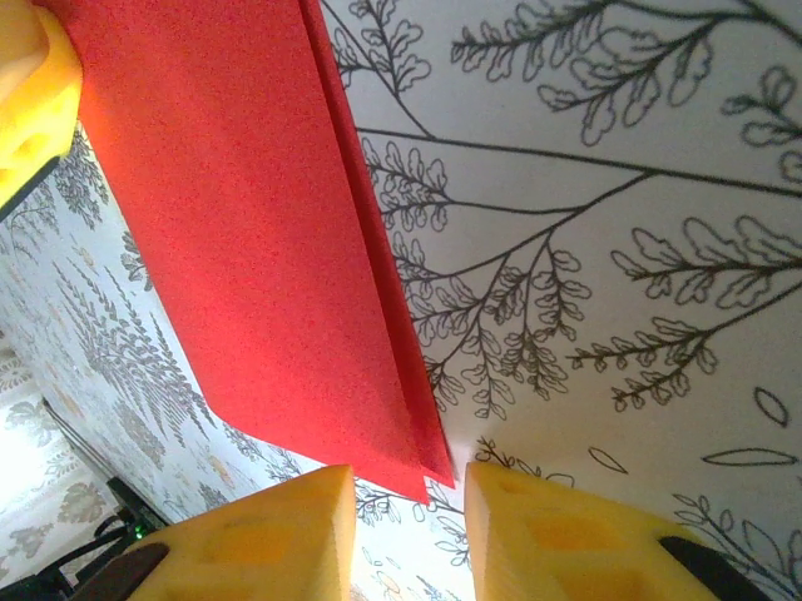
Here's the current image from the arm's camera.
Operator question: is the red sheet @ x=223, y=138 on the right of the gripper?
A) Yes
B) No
B
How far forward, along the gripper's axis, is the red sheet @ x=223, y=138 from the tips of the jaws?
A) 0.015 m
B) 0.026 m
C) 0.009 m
B
